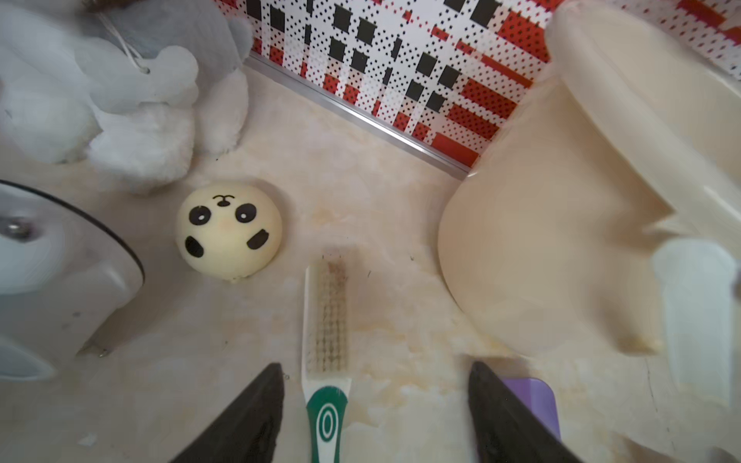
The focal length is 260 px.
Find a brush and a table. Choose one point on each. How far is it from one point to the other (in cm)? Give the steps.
Brush: pixel (326, 341), depth ≈ 19.4 cm
Table: pixel (360, 180), depth ≈ 28.3 cm
Gap across the image ≈ 12.9 cm
Depth gap = 28.3 - 19.4 = 8.9 cm
Total distance = sqrt(gap across the image^2 + depth gap^2) = sqrt(12.9^2 + 8.9^2) = 15.7 cm
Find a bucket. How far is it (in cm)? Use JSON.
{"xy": [540, 240], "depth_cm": 14.3}
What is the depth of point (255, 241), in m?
0.180
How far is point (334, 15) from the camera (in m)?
0.304
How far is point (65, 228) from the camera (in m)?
0.104
